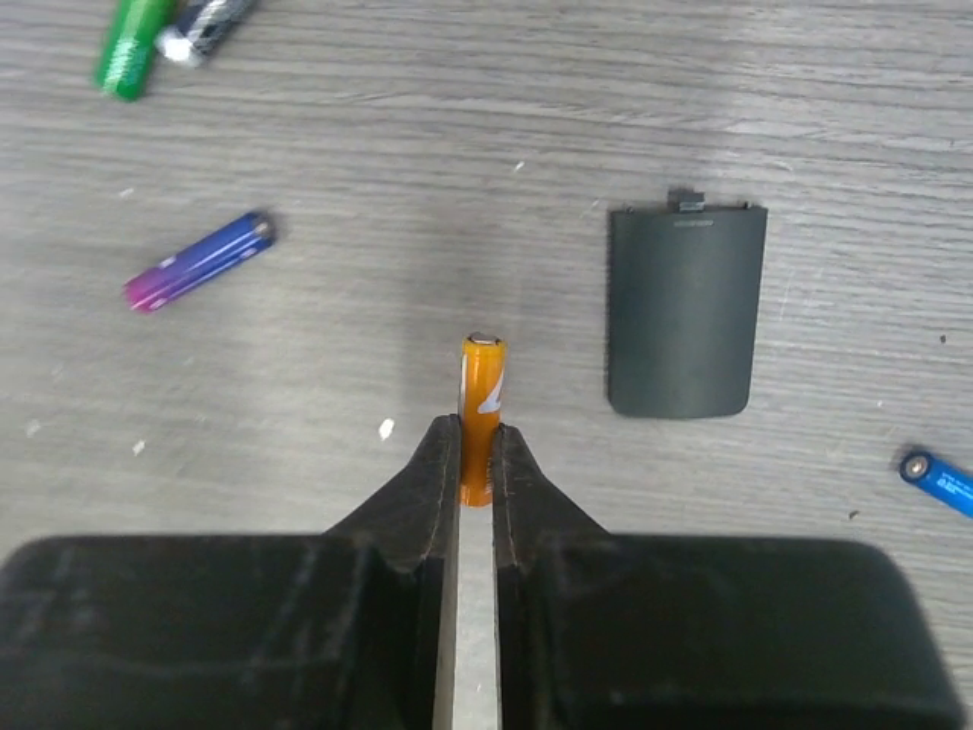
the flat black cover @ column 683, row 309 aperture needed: 3.9 cm
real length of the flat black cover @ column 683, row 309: 6.1 cm
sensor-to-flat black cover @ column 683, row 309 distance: 15.4 cm
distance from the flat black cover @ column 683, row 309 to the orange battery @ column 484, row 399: 5.9 cm
